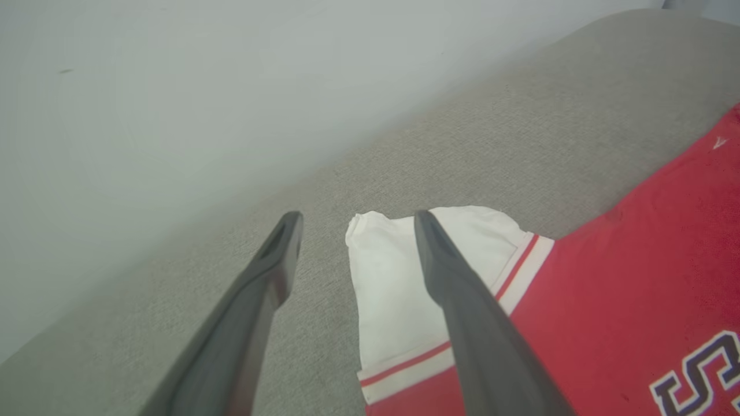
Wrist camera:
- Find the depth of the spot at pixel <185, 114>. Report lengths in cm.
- About 35.6 cm
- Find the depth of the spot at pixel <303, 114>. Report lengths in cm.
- About 43.7 cm
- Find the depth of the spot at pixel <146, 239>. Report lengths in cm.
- About 43.3 cm
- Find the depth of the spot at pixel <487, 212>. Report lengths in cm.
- About 24.1 cm
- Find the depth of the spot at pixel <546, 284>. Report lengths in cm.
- About 19.6 cm
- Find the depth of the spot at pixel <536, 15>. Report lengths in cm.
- About 55.3 cm
